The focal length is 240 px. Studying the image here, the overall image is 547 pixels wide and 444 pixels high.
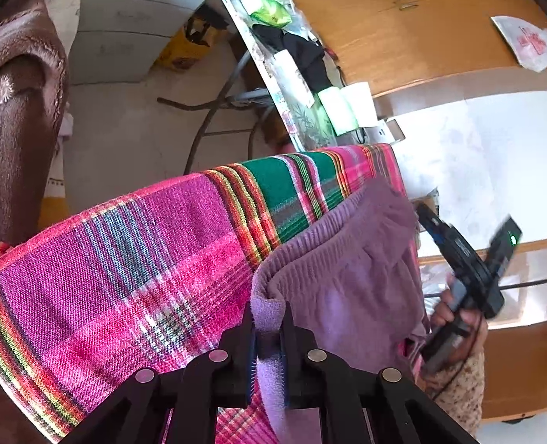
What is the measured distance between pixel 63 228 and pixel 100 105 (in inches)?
35.69

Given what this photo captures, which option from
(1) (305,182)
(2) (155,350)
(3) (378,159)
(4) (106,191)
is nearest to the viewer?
(2) (155,350)

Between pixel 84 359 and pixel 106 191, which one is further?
pixel 106 191

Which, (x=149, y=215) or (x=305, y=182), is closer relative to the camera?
(x=149, y=215)

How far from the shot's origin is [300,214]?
177mm

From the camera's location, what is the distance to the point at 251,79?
1145 millimetres

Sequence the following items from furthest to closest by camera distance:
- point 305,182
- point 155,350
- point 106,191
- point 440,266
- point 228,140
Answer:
point 440,266 > point 228,140 > point 106,191 > point 305,182 > point 155,350

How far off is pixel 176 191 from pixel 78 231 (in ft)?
0.164

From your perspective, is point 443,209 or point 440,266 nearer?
point 443,209

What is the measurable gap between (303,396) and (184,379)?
38 millimetres

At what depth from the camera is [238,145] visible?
42.66 inches

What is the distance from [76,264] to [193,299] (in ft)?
0.180

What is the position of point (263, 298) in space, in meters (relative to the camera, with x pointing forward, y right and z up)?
(0.115, -0.005, -0.038)

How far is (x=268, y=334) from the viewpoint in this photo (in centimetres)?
10.1

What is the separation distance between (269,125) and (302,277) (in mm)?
1111

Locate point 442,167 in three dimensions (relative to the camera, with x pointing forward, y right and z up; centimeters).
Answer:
(121.6, 105.9, 37.4)

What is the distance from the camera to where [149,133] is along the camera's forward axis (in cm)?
78.3

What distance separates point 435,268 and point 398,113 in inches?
48.12

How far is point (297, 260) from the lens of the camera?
0.497 ft

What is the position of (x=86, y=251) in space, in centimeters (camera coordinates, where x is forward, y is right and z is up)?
(6.9, -7.0, -0.9)

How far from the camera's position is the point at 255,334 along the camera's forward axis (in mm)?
94

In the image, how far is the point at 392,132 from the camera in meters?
1.295

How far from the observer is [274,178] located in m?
0.161
